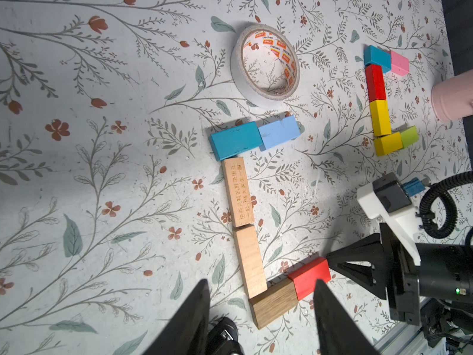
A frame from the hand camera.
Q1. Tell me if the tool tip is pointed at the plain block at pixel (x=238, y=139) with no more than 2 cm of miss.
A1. no

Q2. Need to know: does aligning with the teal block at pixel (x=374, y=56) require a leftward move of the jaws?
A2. no

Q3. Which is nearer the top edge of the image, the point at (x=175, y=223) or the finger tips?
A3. the point at (x=175, y=223)

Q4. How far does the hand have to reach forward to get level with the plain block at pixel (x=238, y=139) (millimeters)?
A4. approx. 166 mm

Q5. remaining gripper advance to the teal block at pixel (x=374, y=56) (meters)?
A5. approx. 0.351 m

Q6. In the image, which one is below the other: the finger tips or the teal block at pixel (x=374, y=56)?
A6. the finger tips

